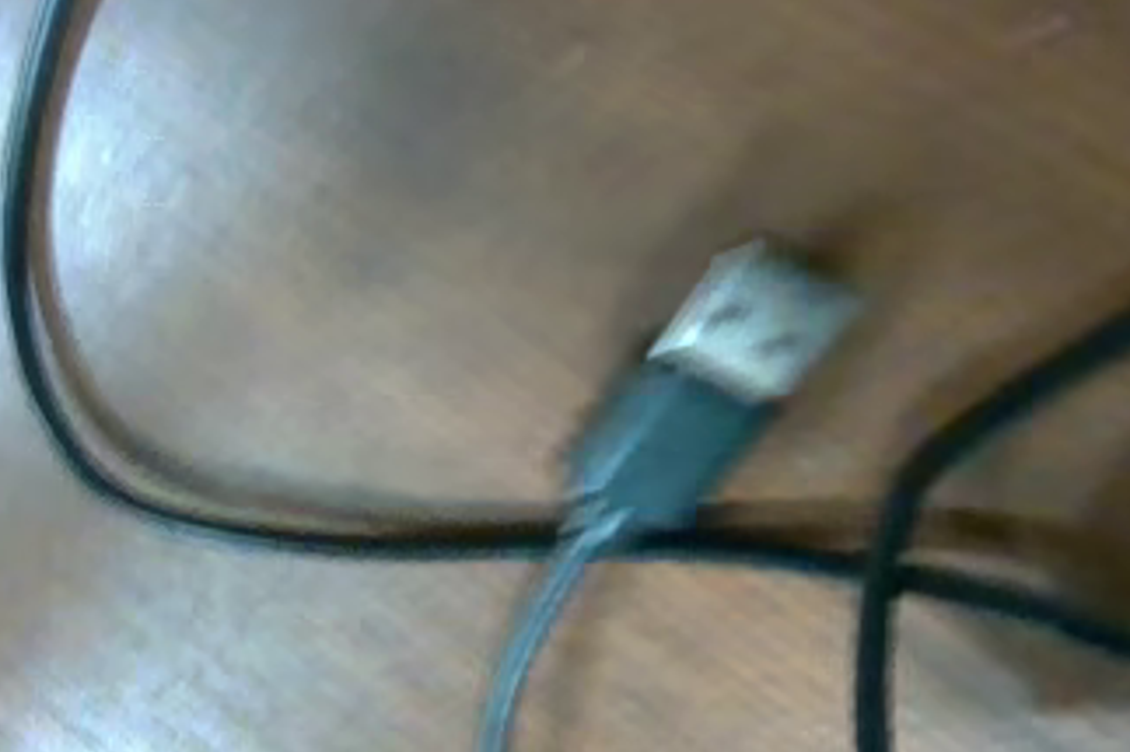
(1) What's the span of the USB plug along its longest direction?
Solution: 3.1 cm
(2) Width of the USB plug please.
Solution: 1.3 cm
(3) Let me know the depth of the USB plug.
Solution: 11.0 cm
